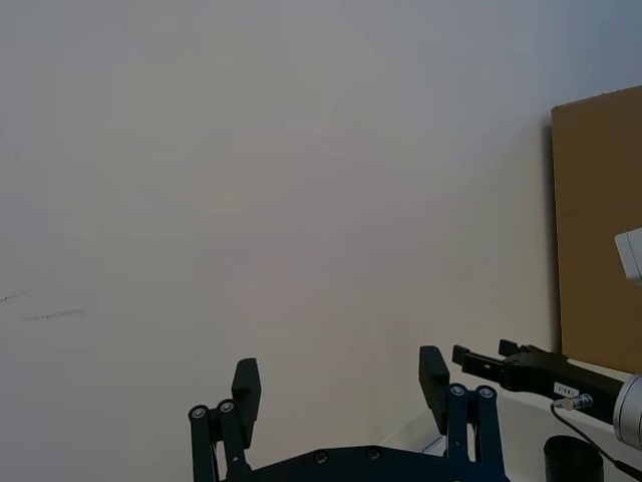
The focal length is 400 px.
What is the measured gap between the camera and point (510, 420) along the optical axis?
0.520 metres

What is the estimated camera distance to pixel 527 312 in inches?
31.51

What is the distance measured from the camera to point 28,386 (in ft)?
1.041

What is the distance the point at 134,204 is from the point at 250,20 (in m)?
0.232

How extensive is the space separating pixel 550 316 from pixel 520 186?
0.314m

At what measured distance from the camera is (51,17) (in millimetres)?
321

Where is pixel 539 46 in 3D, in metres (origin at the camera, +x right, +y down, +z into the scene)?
(0.437, -0.380, 0.791)

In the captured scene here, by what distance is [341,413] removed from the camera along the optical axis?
0.514 meters

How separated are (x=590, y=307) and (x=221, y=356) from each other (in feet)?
2.482

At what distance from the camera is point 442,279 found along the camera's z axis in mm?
634

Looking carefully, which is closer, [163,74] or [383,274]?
[163,74]

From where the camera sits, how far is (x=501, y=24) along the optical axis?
2.313ft

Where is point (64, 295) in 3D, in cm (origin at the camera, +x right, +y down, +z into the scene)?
(-21.9, 5.2, 33.2)

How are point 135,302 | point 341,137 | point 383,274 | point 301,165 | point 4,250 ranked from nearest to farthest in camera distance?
point 4,250 < point 135,302 < point 301,165 < point 341,137 < point 383,274

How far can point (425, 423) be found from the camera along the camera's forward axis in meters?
0.521

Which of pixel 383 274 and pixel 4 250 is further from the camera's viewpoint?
pixel 383 274

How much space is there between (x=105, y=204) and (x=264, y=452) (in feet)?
1.039

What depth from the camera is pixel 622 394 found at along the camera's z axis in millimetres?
312

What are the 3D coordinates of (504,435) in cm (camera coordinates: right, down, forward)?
(24.5, 27.1, 53.0)

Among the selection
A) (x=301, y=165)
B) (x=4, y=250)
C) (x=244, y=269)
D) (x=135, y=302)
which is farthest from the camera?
(x=301, y=165)

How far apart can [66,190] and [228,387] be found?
247 mm

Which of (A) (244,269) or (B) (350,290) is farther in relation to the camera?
(B) (350,290)

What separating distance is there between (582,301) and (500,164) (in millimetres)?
351
